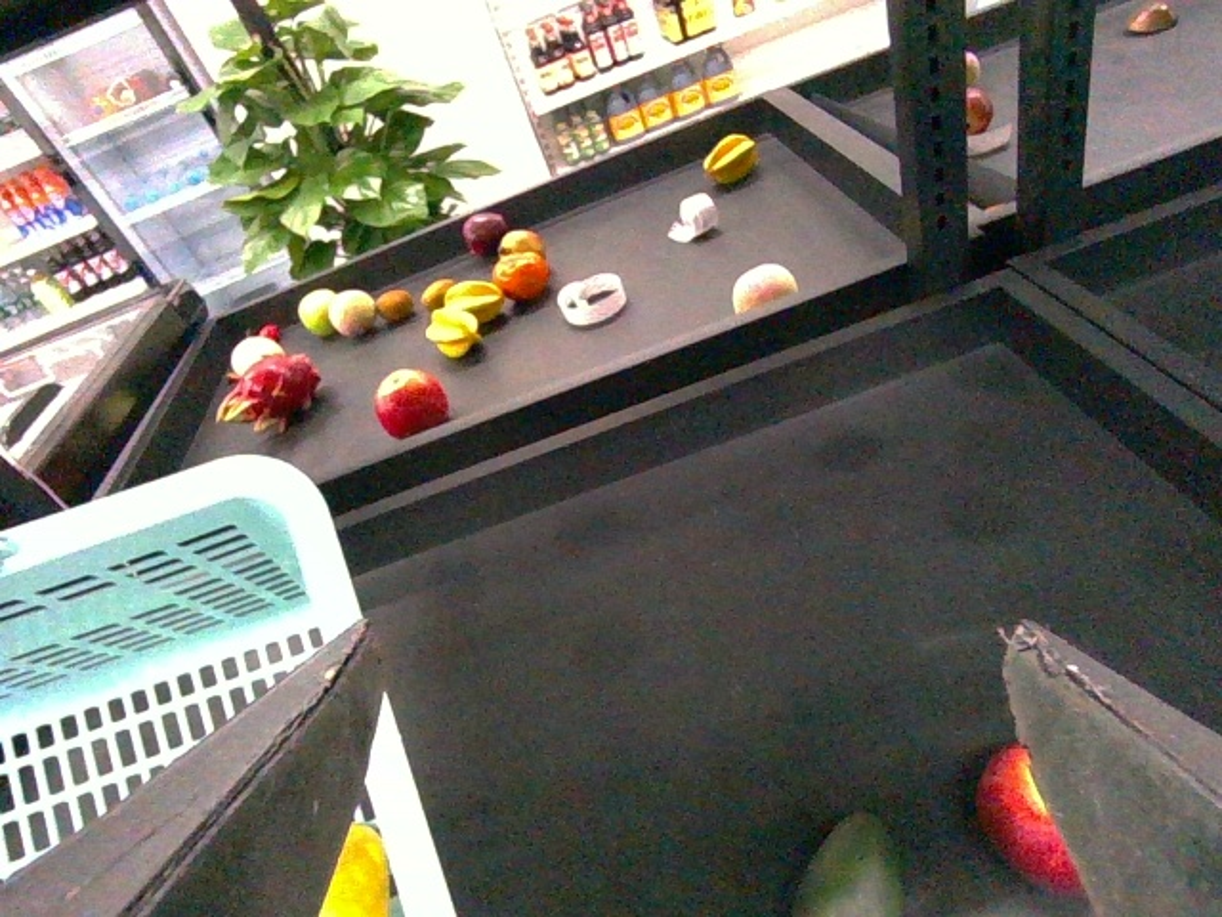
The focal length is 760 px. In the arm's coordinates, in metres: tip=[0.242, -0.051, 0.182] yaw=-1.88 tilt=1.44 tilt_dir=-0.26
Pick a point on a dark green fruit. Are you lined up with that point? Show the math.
Dark green fruit: at (848, 875)
Spot straight below the gripper: below the image
Offset right in the image: about -0.001 m
Offset up in the image: about 0.129 m
Image right, in the arm's axes = (cos(yaw), sin(yaw)) = (cos(-1.88), sin(-1.88)) = (-0.304, -0.953)
Image up, in the arm's axes = (-sin(yaw), cos(yaw)) = (0.953, -0.304)
Move = offset right * image right + offset up * image up = -0.001 * (-0.304, -0.953) + 0.129 * (0.953, -0.304) = (0.123, -0.038) m
Target = tip + move = (0.242, -0.051) + (0.123, -0.038) = (0.365, -0.089) m
Distance to move = sqrt(0.123^2 + (-0.038)^2) = 0.129 m
Lined up (within 0.02 m)? 0.129 >= 0.02, so no
